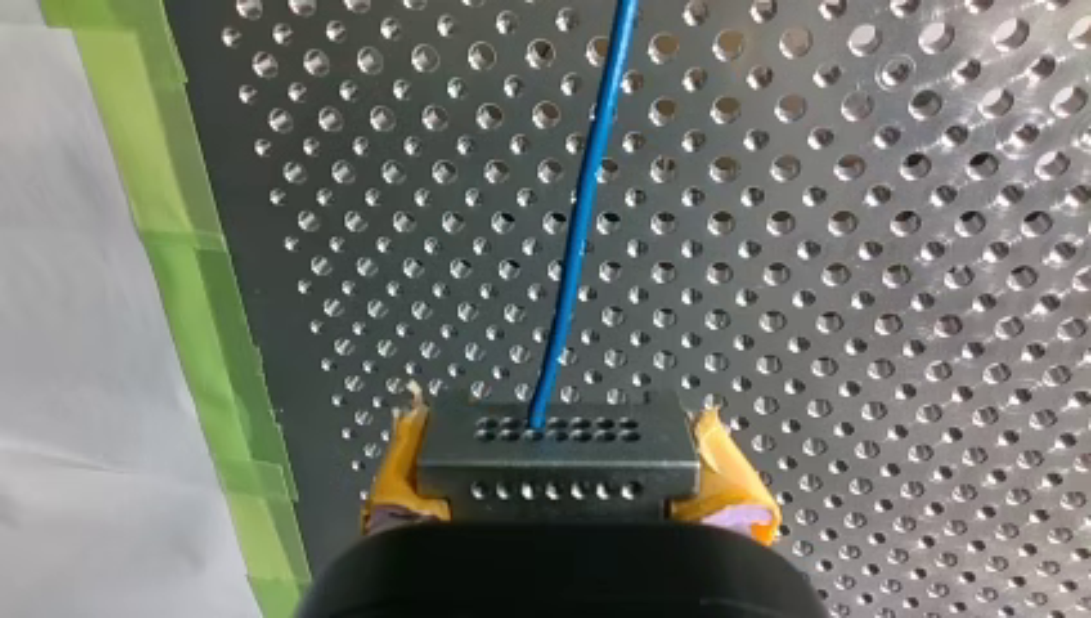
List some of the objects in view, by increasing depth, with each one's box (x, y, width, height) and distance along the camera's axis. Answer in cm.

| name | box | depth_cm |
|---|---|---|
| green tape | [41, 0, 268, 618] | 28.7 |
| white sheet | [0, 23, 260, 595] | 44.7 |

